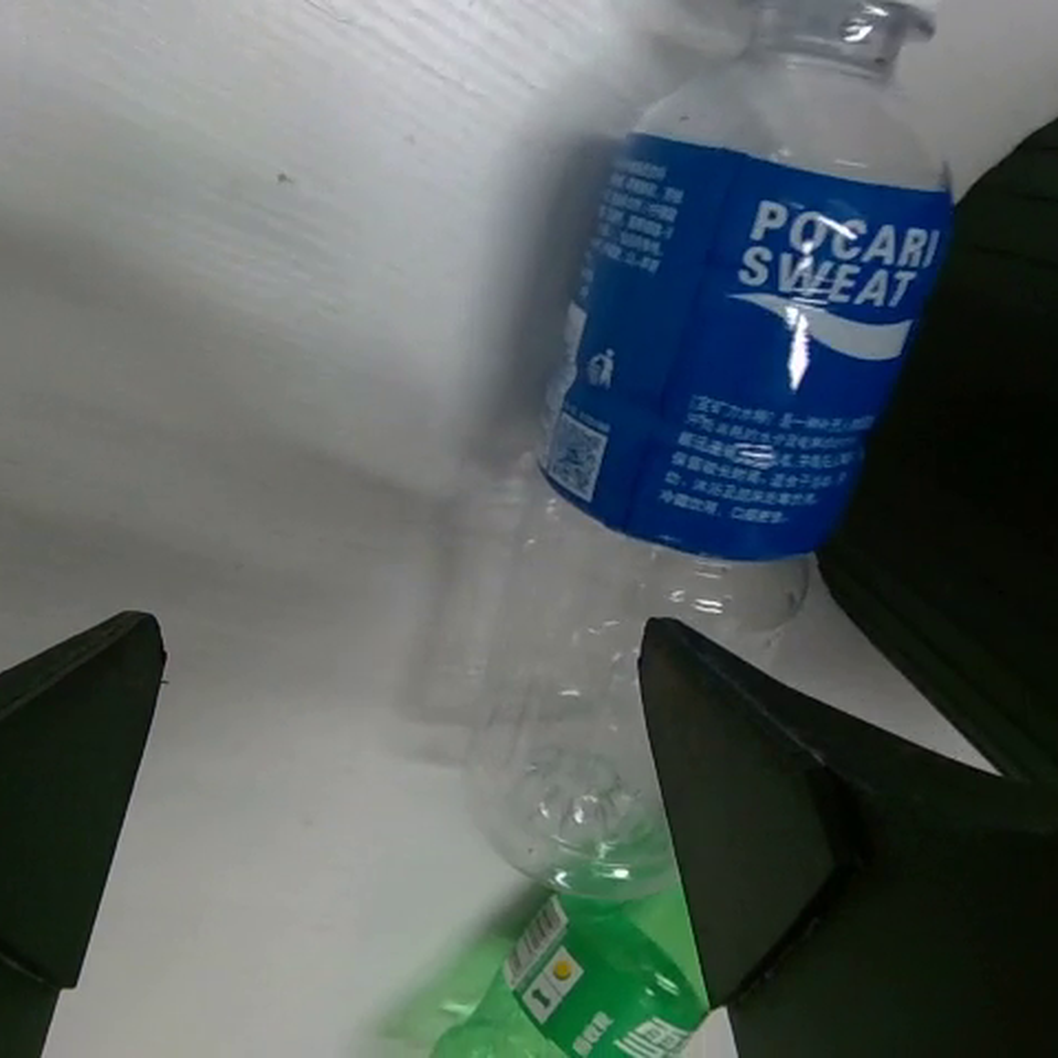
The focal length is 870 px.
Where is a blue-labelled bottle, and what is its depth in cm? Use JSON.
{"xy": [768, 247], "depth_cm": 13.5}
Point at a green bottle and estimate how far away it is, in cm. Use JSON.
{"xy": [602, 979], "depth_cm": 27.1}
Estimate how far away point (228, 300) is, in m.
0.172
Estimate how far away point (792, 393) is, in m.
0.142
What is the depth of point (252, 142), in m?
0.158
